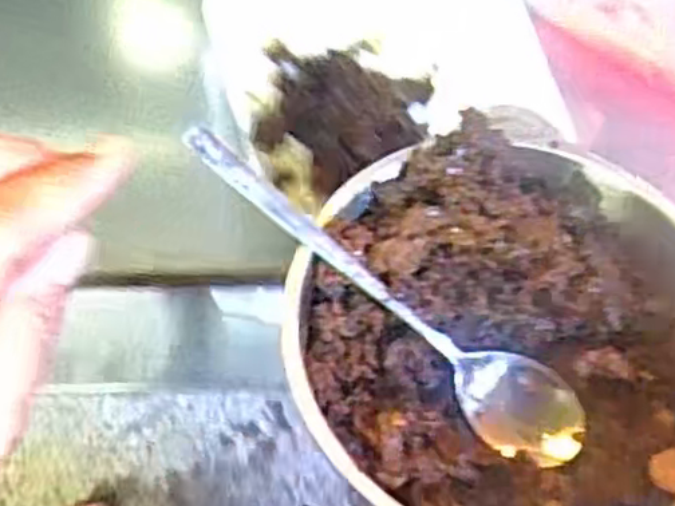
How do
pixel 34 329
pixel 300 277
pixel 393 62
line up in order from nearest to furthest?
pixel 34 329 → pixel 300 277 → pixel 393 62

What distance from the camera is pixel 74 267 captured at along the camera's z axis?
25.3 centimetres

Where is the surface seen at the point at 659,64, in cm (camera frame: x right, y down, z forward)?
(19.5, -11.4, 54.6)

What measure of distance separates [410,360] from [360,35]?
8.56 inches

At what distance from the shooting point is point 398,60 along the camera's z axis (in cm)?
51.6

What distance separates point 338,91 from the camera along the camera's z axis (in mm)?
520

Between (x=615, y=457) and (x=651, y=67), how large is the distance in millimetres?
276

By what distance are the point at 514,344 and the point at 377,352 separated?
0.060 meters

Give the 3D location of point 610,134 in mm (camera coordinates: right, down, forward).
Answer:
(171, -75, 566)

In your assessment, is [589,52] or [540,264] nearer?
[540,264]

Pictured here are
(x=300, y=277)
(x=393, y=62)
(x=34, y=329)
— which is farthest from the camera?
(x=393, y=62)

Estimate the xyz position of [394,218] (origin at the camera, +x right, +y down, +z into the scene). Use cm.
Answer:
(2.4, -1.4, 37.6)

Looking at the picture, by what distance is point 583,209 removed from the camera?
15.42 inches

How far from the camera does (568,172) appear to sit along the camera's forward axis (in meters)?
0.388

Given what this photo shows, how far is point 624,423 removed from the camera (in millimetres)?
379

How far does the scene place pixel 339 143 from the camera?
0.519 m

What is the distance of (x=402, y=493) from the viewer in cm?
35.2

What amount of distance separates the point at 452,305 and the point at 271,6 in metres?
0.232

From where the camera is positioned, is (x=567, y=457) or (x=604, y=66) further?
(x=604, y=66)

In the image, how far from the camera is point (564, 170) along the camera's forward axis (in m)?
0.389

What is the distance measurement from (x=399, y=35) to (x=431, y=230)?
184 mm

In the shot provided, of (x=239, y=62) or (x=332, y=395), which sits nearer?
(x=332, y=395)
